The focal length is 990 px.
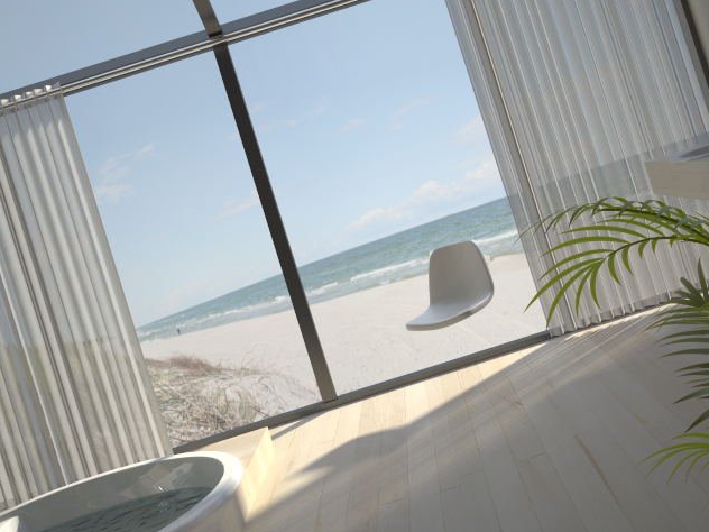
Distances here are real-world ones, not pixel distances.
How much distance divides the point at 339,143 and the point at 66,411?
34.5 feet

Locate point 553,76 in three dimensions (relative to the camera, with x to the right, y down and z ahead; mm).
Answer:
(1056, -997, 5154)

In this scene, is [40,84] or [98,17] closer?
[40,84]

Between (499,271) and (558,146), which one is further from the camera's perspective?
(499,271)

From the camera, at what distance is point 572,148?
5.21 metres

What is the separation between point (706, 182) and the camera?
415 cm

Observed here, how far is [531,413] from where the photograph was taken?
4.19m

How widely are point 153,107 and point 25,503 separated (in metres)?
11.0

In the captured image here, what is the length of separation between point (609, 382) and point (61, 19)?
1260 cm

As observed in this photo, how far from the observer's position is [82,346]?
5.42m

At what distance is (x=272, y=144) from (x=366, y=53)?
206 cm

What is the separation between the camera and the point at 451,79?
15.3 metres

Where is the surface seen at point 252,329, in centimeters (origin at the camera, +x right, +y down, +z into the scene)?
(-156, 96, 1561)

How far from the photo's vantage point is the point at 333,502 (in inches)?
154

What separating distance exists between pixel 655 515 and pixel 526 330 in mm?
12958

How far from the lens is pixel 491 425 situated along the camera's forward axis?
165 inches

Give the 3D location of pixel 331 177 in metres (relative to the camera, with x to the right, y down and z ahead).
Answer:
(-0.36, -1.39, 15.61)

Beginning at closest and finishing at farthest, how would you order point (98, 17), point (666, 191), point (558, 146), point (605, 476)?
point (605, 476)
point (666, 191)
point (558, 146)
point (98, 17)

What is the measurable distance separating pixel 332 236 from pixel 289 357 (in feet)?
6.49

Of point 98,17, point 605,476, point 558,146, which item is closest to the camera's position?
point 605,476

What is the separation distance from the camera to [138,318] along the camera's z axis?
1512 centimetres

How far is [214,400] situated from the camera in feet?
50.8
